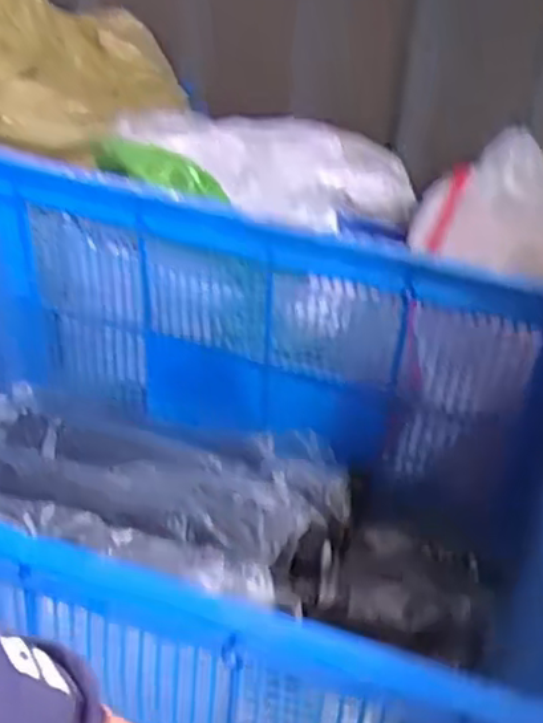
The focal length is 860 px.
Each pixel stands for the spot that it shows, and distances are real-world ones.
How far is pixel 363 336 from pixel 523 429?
0.728ft

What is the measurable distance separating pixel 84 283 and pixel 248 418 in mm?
271

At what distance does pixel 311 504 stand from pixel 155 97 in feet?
2.659

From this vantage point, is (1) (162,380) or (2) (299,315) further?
(1) (162,380)

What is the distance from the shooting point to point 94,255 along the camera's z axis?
1.112m

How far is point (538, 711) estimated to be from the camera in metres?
0.500

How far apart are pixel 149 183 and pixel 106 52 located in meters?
0.567

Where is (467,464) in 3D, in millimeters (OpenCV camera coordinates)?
(246, 130, 1065)

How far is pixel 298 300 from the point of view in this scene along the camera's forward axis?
1.057 metres

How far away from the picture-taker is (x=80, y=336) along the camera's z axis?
1170 millimetres

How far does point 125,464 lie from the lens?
1.088 m

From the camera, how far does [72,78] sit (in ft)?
5.020

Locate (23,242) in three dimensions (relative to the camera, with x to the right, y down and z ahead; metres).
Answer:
(-0.306, -0.144, 1.120)

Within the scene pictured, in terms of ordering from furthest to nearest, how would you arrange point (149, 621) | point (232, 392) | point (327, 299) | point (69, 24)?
point (69, 24) → point (232, 392) → point (327, 299) → point (149, 621)

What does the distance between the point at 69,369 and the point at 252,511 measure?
1.126 feet

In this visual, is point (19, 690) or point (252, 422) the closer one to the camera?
point (19, 690)

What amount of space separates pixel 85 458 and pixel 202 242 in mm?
314

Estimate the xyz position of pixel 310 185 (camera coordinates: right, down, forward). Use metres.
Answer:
(0.054, -0.235, 1.218)

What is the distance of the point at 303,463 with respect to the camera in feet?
3.696

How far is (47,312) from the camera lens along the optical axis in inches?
45.81

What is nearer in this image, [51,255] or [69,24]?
[51,255]

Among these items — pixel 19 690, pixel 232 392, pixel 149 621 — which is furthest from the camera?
pixel 232 392

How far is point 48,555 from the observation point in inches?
23.18
